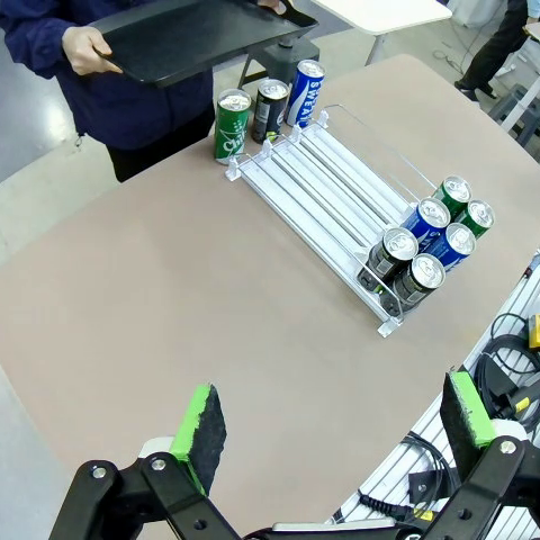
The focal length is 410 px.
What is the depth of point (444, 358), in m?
0.629
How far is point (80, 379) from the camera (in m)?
0.488
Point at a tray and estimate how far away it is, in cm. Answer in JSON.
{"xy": [164, 42], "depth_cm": 59.6}
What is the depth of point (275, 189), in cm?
68.2
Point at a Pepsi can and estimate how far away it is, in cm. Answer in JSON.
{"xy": [455, 244], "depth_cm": 54.7}
